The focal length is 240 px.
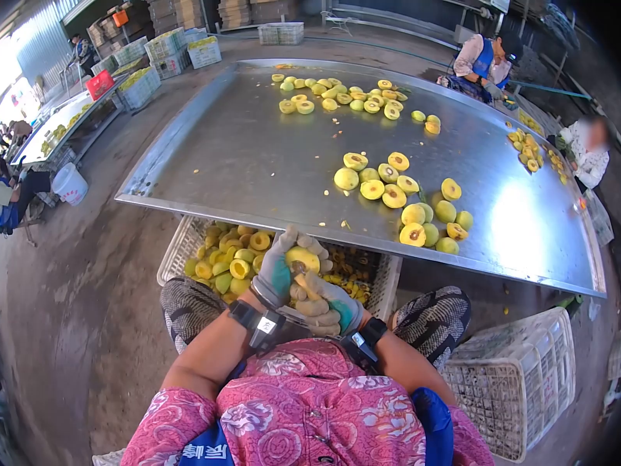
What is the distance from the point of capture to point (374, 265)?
93.0 centimetres

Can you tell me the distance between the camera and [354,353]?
0.338m

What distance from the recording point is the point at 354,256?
95.3 cm

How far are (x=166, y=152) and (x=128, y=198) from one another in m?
0.246

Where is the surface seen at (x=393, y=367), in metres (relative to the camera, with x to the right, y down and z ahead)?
(0.138, 0.213, 0.321)

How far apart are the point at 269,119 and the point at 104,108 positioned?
95.23 inches

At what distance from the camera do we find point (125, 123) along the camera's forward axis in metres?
1.641

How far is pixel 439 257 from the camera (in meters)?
0.484

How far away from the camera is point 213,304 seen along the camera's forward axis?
49.1 centimetres

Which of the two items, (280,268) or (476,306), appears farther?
(476,306)

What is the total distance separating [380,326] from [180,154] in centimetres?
80.9

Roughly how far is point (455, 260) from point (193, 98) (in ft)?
3.880

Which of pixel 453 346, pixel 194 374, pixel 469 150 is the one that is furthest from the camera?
pixel 469 150

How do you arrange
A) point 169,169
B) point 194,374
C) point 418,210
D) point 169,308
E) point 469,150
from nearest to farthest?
point 194,374 → point 169,308 → point 418,210 → point 169,169 → point 469,150

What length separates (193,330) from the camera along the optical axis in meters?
0.430

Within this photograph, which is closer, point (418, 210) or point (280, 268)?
point (280, 268)

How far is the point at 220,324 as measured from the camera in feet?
1.135

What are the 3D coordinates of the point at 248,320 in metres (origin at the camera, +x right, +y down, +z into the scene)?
(-0.099, 0.142, 0.357)

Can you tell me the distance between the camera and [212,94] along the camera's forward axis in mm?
903

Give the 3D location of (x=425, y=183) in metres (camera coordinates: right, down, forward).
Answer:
(0.345, -0.149, 0.646)

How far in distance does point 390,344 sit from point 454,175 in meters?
0.610

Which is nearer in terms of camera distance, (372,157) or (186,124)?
(372,157)

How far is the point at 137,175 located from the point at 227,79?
0.719 m
